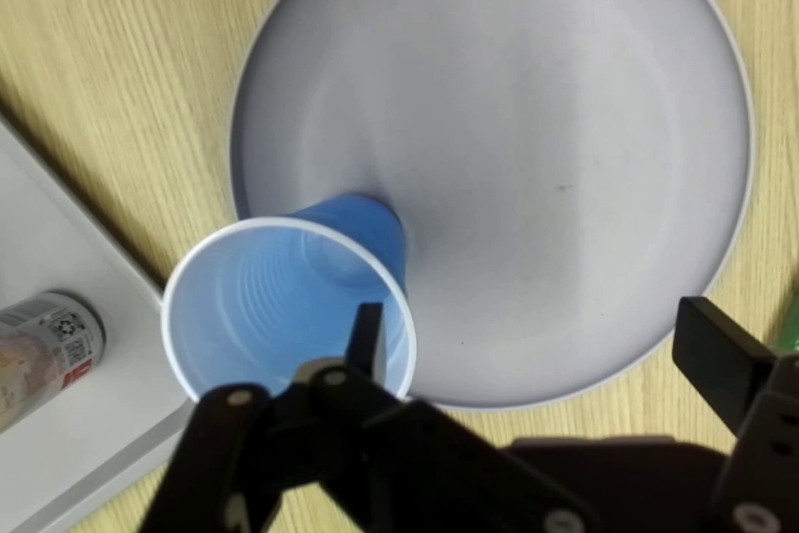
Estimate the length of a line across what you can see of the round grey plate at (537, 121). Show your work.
True size ≈ 26.3 cm
Edges: (235, 204), (745, 204)
Size in pixels = 745 - 235 = 510 px
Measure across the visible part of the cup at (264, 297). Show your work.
True size ≈ 8.5 cm
Edges: (164, 299), (405, 295)
Size in pixels = sqrt((405 - 164)^2 + (299 - 295)^2) = 241 px
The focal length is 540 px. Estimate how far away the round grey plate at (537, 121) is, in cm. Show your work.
Depth = focal length * true size / size in pixels = 540 * 26.3 / 510 = 27.8 cm
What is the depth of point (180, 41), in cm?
28.3
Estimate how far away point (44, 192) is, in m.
0.31
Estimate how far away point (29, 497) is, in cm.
37.5
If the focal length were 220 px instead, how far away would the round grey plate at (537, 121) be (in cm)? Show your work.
Depth = focal length * true size / size in pixels = 220 * 26.3 / 510 = 11.3 cm
